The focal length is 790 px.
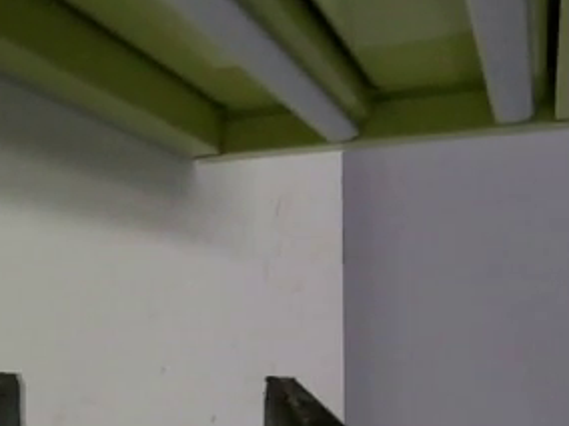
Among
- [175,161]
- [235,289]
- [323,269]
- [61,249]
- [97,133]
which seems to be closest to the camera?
[61,249]

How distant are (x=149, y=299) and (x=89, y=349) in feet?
0.160

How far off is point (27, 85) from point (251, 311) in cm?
21.2

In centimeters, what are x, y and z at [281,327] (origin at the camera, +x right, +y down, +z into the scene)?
(-0.2, 6.8, 46.6)

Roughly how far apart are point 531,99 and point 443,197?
0.385 metres

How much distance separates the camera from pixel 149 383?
298 millimetres

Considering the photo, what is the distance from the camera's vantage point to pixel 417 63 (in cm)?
28.1

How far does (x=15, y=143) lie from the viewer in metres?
0.226

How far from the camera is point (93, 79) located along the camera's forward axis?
23.9 cm

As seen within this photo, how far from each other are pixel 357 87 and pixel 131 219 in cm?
9.5

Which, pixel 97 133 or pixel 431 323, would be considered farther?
pixel 431 323

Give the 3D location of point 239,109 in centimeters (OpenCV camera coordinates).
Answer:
(-2.0, -4.3, 33.6)

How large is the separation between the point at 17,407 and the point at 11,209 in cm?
9.7

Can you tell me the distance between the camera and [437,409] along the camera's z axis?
24.89 inches

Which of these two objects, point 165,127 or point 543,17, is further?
point 165,127

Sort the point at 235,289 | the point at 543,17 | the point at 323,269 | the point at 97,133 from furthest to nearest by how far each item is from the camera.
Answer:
the point at 323,269 > the point at 235,289 > the point at 97,133 > the point at 543,17

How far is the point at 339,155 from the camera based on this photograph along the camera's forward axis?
629mm

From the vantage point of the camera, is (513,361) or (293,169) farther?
(513,361)

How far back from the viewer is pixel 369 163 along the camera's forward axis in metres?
0.681

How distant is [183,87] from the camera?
30.1cm

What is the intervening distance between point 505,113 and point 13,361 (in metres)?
0.185

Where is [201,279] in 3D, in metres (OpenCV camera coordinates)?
(-0.038, 0.030, 0.354)

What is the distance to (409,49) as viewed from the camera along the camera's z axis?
267 millimetres
